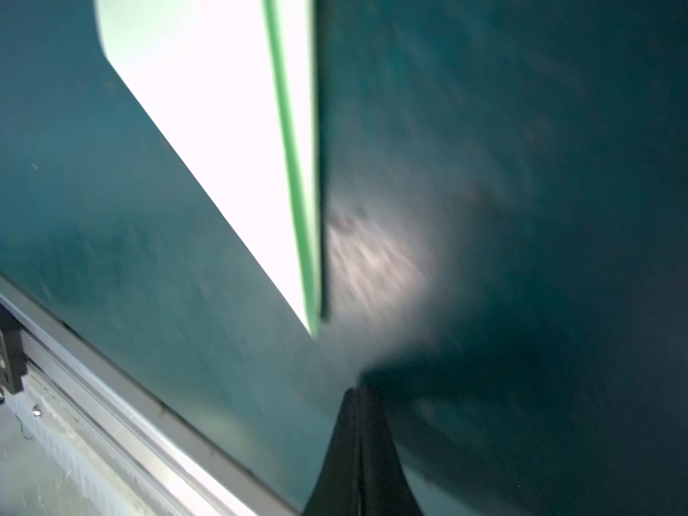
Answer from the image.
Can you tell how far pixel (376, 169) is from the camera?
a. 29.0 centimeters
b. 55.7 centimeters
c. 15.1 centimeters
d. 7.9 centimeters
d.
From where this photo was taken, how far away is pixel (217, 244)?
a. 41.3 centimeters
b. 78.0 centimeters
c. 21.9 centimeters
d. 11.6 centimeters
d.
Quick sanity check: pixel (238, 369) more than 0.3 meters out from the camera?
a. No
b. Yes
a.
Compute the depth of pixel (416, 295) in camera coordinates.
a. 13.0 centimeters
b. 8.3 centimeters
b.
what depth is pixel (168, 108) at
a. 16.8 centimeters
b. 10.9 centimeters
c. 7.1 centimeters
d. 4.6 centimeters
b.
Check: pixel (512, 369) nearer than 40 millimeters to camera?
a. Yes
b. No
b.
